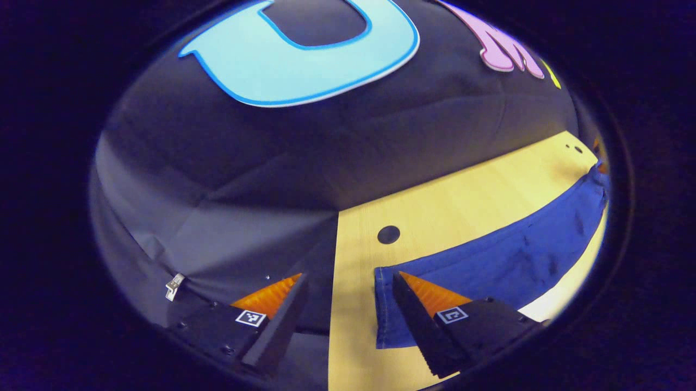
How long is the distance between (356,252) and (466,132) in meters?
0.390

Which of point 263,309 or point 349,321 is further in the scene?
point 349,321

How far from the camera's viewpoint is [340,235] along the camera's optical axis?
0.460m

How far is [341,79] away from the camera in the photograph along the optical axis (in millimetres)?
161

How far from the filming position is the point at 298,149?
0.263 metres

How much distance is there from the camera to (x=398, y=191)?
46.3cm

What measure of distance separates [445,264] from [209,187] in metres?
0.498

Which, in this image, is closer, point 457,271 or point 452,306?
point 452,306

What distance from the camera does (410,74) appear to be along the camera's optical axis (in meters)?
0.165

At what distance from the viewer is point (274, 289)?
0.111 m

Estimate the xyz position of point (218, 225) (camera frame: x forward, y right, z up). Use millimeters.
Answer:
(313, -295, -68)

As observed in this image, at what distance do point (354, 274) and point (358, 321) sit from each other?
0.123m

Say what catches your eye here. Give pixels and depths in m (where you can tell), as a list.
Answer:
- jeans [505, 260]
- dark booth wall [228, 179]: 0.276 m

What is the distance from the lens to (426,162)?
34.7 centimetres

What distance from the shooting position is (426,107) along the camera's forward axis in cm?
21.7

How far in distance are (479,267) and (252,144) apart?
0.454 meters

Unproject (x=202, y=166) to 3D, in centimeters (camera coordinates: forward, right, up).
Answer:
(23.4, -27.2, 6.9)
